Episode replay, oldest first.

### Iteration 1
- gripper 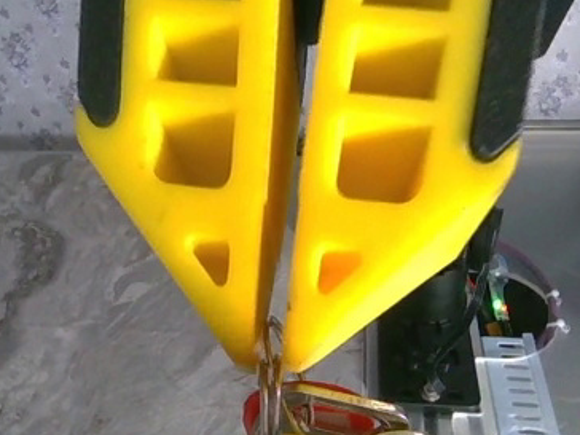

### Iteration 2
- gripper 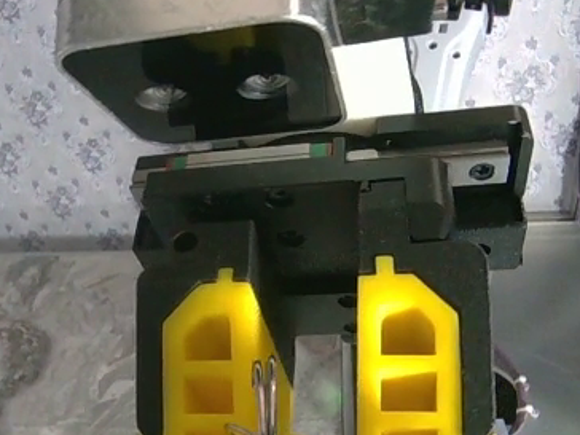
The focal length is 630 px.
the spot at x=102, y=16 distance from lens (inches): 3.7
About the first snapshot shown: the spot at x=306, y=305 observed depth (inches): 3.1
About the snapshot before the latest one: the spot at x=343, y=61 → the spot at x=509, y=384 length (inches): 17.0
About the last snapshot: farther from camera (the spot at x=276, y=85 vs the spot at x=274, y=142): spot at x=274, y=142
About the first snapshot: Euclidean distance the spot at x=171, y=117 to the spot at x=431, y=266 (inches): 1.5
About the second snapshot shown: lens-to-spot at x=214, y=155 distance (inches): 5.9
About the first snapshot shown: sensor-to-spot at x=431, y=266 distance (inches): 3.3
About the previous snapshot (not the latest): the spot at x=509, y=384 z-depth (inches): 18.0
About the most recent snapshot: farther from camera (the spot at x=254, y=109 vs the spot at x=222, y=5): spot at x=254, y=109
